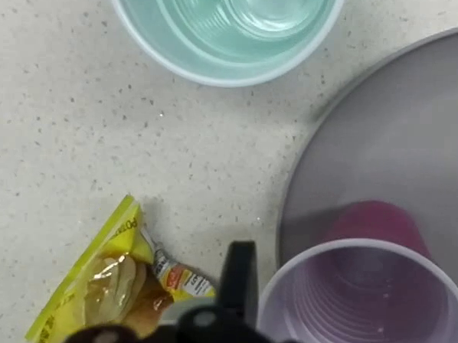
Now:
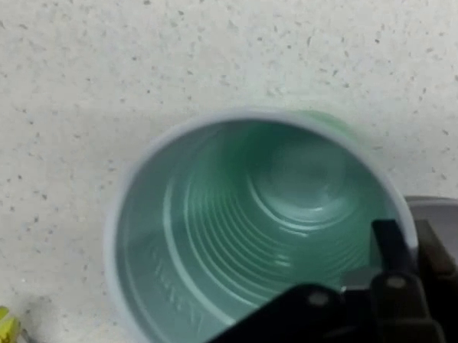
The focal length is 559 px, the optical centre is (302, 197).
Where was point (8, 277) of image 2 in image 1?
[125, 182]
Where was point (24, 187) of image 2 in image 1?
[133, 95]
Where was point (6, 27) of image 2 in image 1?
out of view
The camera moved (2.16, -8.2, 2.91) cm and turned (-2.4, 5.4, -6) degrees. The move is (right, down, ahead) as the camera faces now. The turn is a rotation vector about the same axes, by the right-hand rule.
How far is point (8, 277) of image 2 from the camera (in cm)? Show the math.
Same point in image 1: (125, 182)
Lens distortion: small
Corrected for the turn = (125, 182) rotated by (2.4, -5.4, 6) degrees = (69, 136)
Shift in y = 136 − 277 = -141 px
Pixels from centre = 136 − 197 = -61 px
Depth = (focal length × move down − pixels from centre × move ahead) ÷ shift = (559 × (-8.2) − (-61) × 2.91) ÷ (-141) = (-4583.8 − (-177.51)) ÷ (-141) = -4406.29 ÷ (-141) = 31.3 cm
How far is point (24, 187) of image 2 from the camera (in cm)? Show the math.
Same point in image 1: (133, 95)
Lens distortion: small
Corrected for the turn = (133, 95) rotated by (2.4, -5.4, 6) degrees = (85, 46)
Shift in y = 46 − 187 = -141 px
Pixels from centre = 46 − 197 = -151 px
Depth = (focal length × move down − pixels from centre × move ahead) ÷ shift = (559 × (-8.2) − (-151) × 2.91) ÷ (-141) = (-4583.8 − (-439.41)) ÷ (-141) = -4144.39 ÷ (-141) = 29.4 cm
